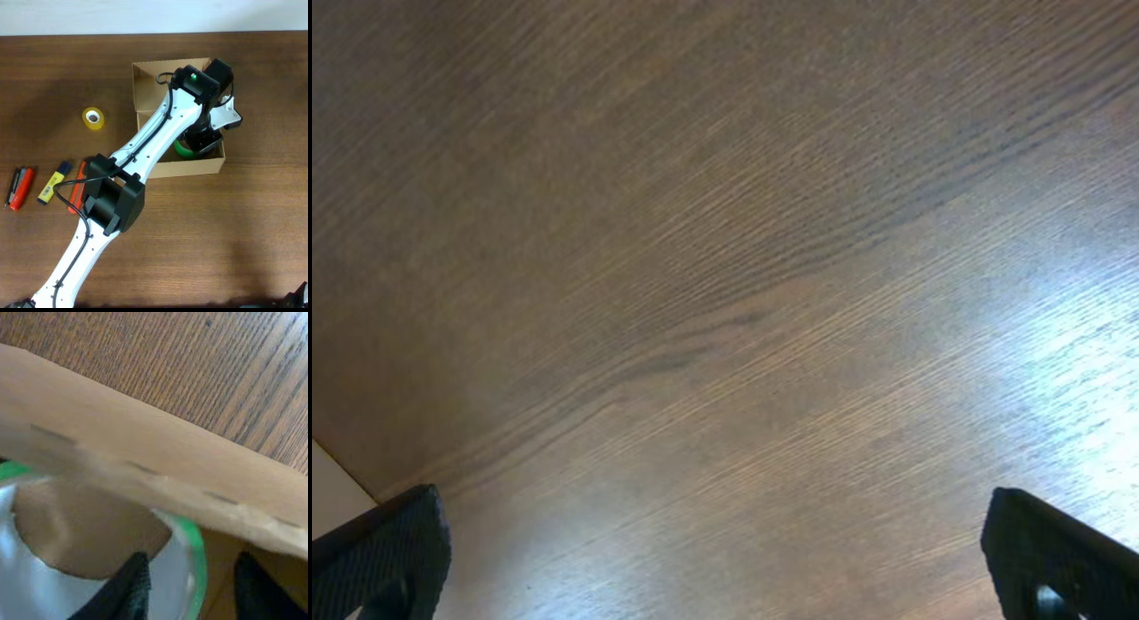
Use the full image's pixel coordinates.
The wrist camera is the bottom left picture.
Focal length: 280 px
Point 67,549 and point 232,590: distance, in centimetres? Around 9.1 cm
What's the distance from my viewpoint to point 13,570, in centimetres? Around 13.9 cm
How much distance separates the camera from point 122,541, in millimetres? Around 148 mm
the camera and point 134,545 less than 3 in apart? No
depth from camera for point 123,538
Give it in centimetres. Around 14.8 cm
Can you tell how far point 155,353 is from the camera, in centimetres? Around 12.2 cm
